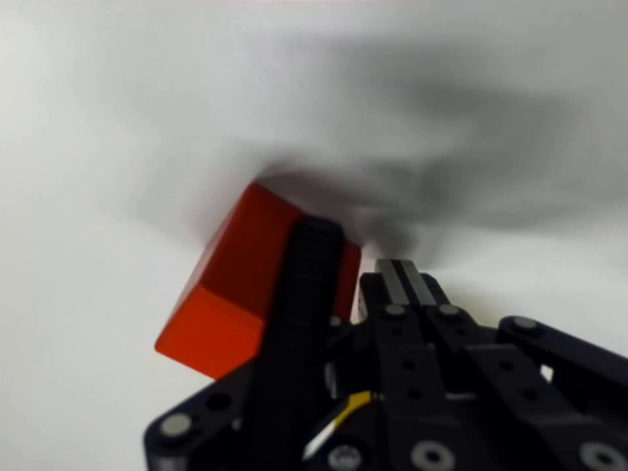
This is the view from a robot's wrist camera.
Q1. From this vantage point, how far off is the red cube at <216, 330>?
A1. Measured from the camera, the red cube at <216, 330> is 14.3 centimetres away.

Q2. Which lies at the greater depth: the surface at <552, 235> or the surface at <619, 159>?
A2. Ranking the surface at <552, 235> and the surface at <619, 159> by depth, the farther comes out as the surface at <552, 235>.

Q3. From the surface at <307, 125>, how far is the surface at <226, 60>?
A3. From the surface at <307, 125> to the surface at <226, 60> it is 3.1 centimetres.

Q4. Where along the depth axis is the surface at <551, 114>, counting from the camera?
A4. The depth at the surface at <551, 114> is 12.5 centimetres.

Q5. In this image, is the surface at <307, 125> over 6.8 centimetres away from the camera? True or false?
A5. True

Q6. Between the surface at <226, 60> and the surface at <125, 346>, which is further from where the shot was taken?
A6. Of the surface at <125, 346> and the surface at <226, 60>, the one with the larger depth is the surface at <125, 346>.

